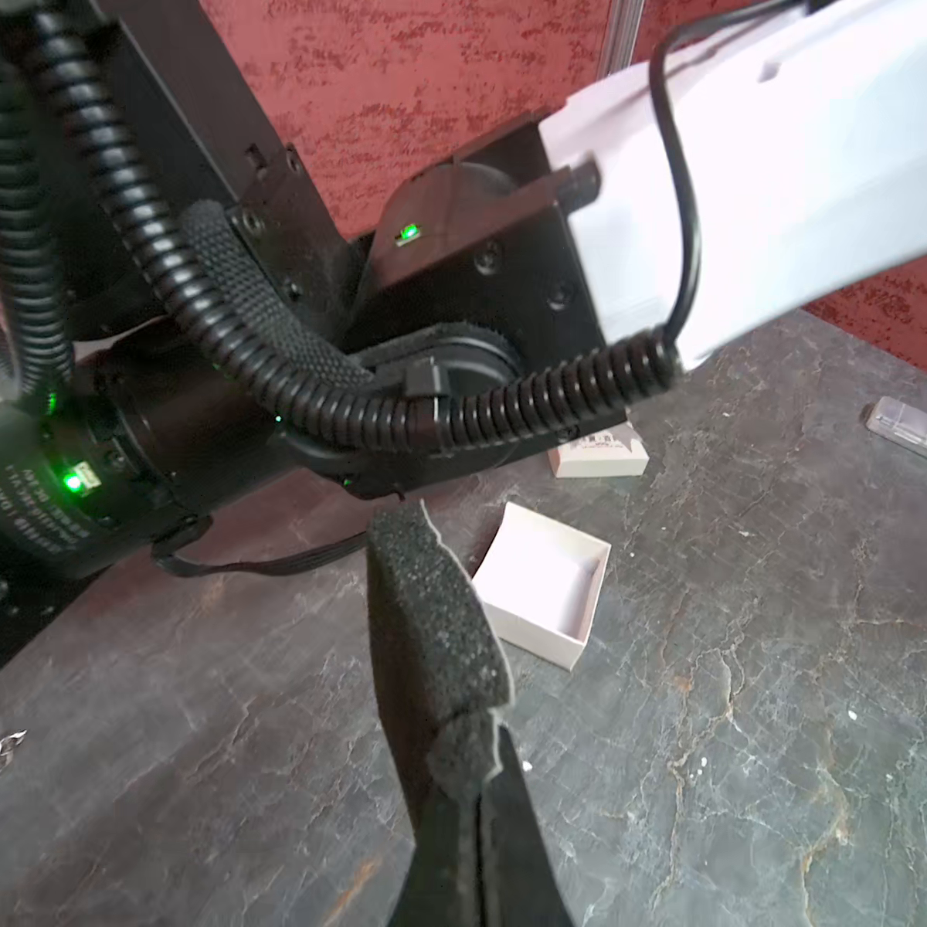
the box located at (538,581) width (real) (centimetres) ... 7.4
